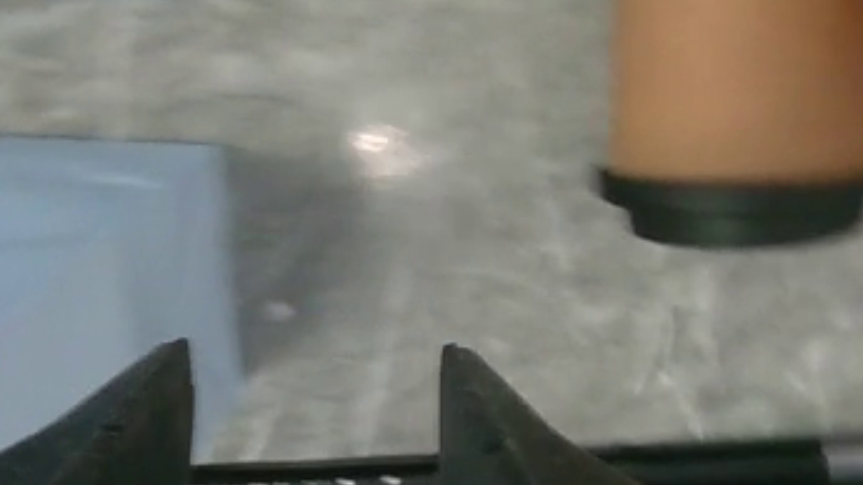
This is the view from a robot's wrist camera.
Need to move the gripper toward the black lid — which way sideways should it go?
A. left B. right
B
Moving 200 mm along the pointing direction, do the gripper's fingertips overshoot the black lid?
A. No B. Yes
B
